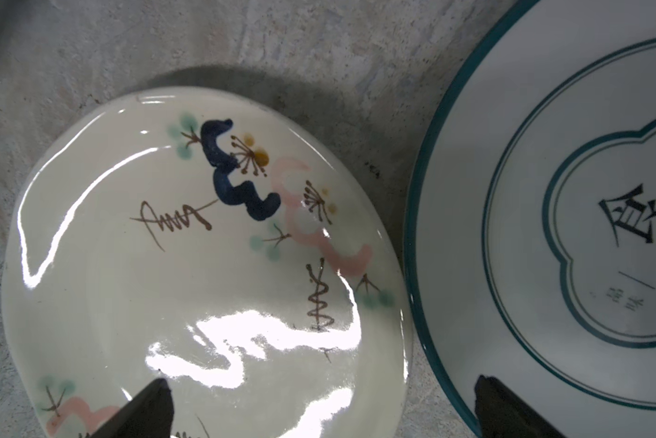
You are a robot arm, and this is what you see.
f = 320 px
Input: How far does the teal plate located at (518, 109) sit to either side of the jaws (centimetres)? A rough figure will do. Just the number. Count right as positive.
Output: +8
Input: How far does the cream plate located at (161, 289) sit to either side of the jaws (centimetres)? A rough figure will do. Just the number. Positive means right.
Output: -8
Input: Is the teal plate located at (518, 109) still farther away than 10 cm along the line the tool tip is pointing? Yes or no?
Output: no
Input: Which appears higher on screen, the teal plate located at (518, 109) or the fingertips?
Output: the teal plate located at (518, 109)
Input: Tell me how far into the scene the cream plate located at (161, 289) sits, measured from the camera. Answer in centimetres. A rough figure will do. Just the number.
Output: 17
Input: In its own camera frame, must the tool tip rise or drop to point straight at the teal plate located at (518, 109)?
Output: up
